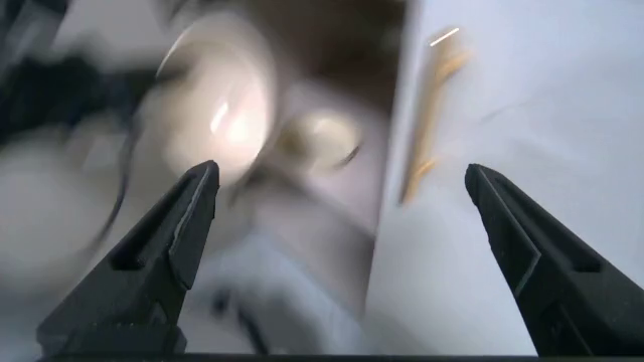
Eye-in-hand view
**Question:** farther from camera: pixel x=434, y=236 or the gold handle at x=428, y=131?
**Answer:** pixel x=434, y=236

**Question:** depth from camera for pixel x=433, y=85
I need it in meters.
**Answer:** 0.236

**Question:** Distance of pixel x=336, y=174 from the lens? I need it in meters.
**Answer:** 0.547

**Question:** What depth would a depth sensor at the camera report for pixel x=296, y=255? I need it in meters.
**Answer:** 0.759

**Question:** Along the viewing direction, how far away is pixel x=319, y=267? I need it in meters.
**Answer:** 0.731

**Question:** Based on this photo, what's the distance between the gold handle at x=428, y=131 and pixel x=336, y=174? I need it in meters.
**Answer:** 0.308

